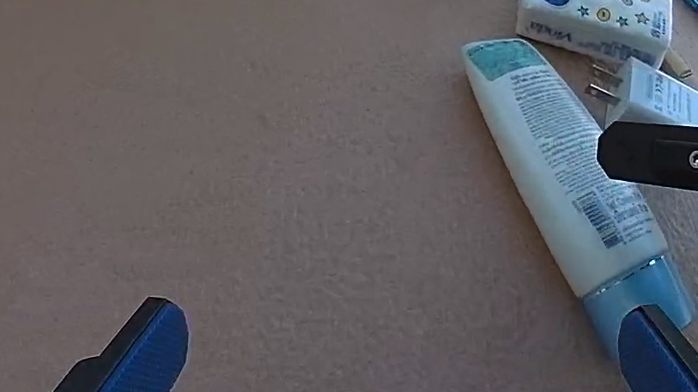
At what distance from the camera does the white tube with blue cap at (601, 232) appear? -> approx. 0.176 meters
